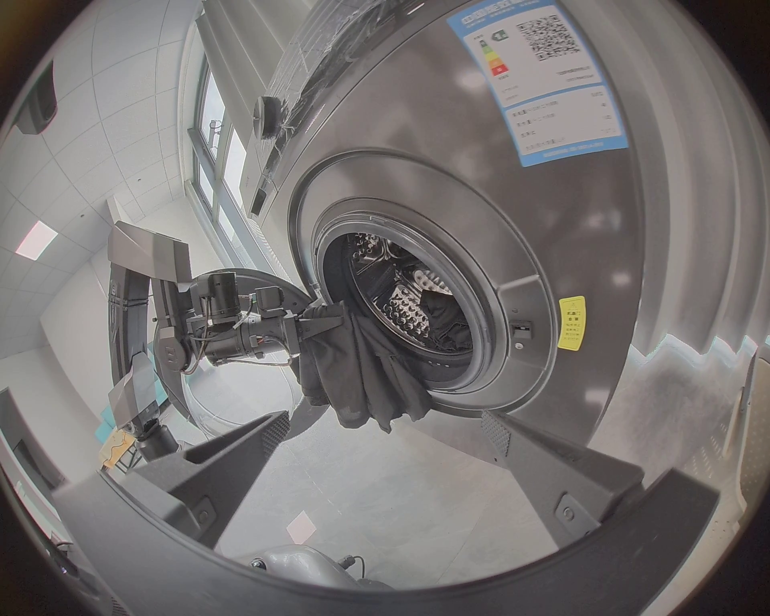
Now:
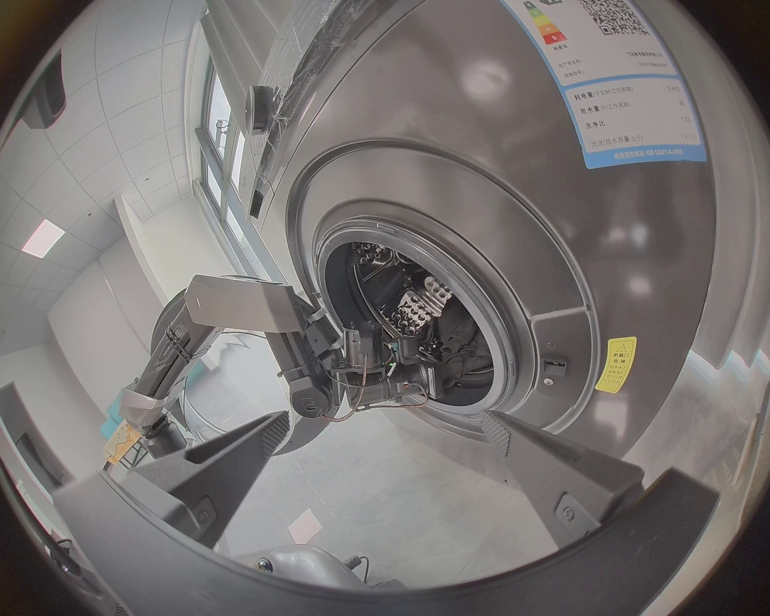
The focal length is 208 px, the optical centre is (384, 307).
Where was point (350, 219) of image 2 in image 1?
[346, 213]
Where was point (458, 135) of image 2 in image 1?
[430, 146]
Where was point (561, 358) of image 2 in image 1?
[525, 322]
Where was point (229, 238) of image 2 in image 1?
[221, 238]
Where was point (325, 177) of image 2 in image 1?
[325, 178]
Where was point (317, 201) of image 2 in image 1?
[316, 200]
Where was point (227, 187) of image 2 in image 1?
[219, 187]
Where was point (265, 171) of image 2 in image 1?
[270, 172]
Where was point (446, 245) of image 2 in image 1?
[426, 232]
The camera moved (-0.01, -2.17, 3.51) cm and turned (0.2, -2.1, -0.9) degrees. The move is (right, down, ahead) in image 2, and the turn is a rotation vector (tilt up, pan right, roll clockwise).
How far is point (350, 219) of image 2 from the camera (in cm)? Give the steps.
In image 1: (346, 213)
Lens distortion: small
With the camera's turn undone = (346, 213) rotated by (-0.2, 2.1, 0.9) degrees = (355, 214)
Disparity in x = 355 − 350 = 5 px, too small to triangulate
Depth ≈ 19.8 cm
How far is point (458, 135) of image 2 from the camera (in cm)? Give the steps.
In image 1: (430, 146)
Lens distortion: too large to triangulate
Depth ≈ 8.6 cm
